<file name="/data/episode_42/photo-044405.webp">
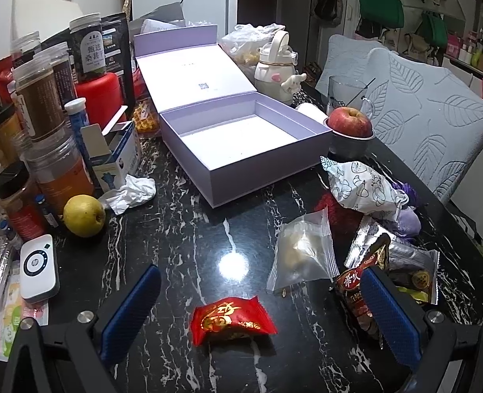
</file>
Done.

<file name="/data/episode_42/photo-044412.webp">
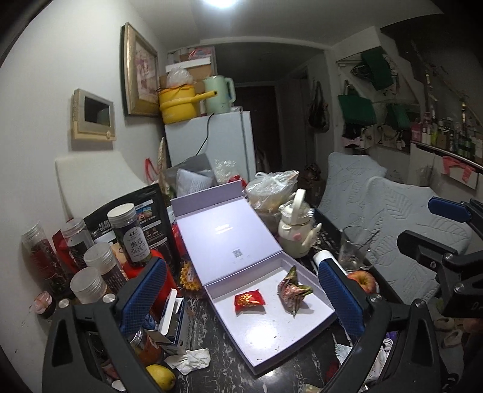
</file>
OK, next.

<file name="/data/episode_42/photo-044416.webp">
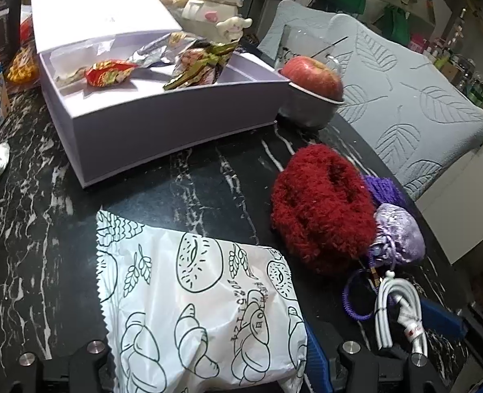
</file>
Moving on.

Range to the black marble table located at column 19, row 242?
11 centimeters.
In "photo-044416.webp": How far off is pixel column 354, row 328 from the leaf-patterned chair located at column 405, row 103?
47 centimeters.
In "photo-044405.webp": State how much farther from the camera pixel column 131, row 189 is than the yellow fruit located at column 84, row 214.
6 centimeters.
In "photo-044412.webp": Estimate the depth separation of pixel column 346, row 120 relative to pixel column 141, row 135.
73 centimeters.
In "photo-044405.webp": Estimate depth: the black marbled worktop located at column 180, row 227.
29 centimeters.
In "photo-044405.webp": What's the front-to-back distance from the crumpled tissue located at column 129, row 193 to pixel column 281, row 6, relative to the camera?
259 centimeters.
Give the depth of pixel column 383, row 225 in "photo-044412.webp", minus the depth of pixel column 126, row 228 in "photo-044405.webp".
20 centimeters.
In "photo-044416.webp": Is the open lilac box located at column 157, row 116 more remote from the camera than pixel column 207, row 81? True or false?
False.
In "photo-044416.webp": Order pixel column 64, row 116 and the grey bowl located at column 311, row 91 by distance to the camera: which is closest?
Pixel column 64, row 116.
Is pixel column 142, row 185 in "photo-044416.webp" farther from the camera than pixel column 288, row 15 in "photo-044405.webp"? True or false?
False.
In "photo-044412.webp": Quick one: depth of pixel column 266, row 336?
30 centimeters.
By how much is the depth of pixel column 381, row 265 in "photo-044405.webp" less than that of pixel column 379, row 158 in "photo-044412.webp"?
169 centimeters.
